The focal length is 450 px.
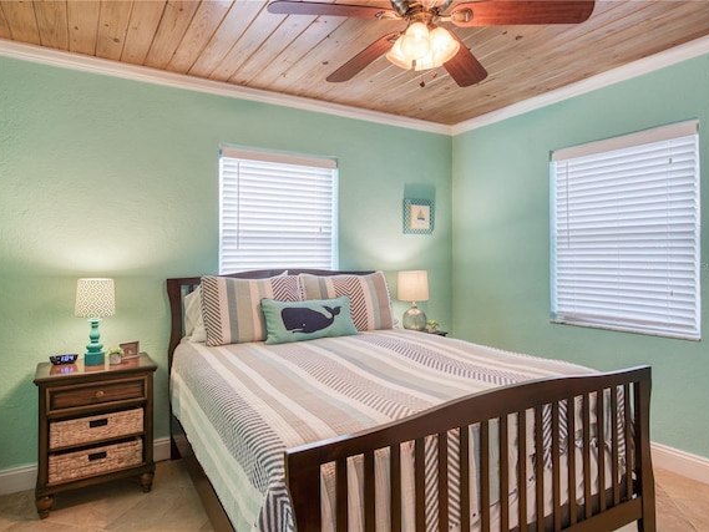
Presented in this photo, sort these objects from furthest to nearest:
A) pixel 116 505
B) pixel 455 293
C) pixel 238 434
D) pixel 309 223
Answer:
pixel 455 293 > pixel 309 223 > pixel 116 505 > pixel 238 434

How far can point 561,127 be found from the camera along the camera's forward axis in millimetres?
3311

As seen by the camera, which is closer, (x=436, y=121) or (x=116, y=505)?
(x=116, y=505)

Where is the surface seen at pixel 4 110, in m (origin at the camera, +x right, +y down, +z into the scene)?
(-1.92, -0.85, 2.45)

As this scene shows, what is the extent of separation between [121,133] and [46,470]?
6.26 feet

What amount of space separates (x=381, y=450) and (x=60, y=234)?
2336mm

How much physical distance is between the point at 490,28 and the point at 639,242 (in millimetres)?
1625

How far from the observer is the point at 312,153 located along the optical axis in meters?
3.46

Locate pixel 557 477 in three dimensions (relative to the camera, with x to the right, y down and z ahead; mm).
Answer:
(674, 703, 1518)

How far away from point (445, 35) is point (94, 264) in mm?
2298

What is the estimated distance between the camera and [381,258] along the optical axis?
3.82 metres

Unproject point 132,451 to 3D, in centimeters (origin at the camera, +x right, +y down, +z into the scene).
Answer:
(-119, 100, 241)

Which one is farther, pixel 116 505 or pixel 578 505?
pixel 116 505

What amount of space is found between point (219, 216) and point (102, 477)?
1.68 meters

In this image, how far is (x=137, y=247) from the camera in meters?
2.81

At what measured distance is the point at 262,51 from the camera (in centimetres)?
261

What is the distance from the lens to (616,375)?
1.69m

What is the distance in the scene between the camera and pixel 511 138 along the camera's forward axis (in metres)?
3.68

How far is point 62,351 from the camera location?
103 inches

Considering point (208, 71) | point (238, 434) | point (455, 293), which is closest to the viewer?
point (238, 434)

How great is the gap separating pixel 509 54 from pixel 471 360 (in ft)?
5.97

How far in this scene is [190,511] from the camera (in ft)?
7.43

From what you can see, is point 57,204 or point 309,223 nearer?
point 57,204
